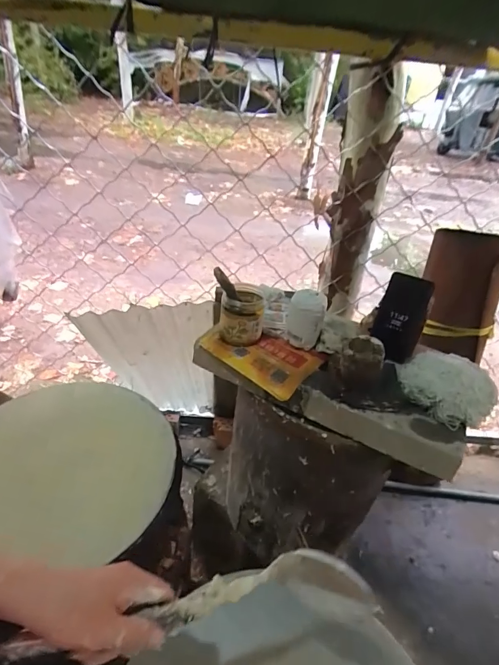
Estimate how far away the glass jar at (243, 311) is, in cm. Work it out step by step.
Endpoints: (241, 284), (241, 347)
Actual size ≈ 12.4 cm
Size in pixels = 347 − 284 = 63 px
Focal length ≈ 380 px
Distance = focal length × actual size / size in pixels = 380 × 12.4 / 63 = 74.8 cm
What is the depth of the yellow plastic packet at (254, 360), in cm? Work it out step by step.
Endpoints: (214, 325), (302, 383)
Actual size ≈ 20.4 cm
Size in pixels = √((302 − 214)² + (383 − 325)²) = 105 px
Distance = focal length × actual size / size in pixels = 380 × 20.4 / 105 = 73.8 cm
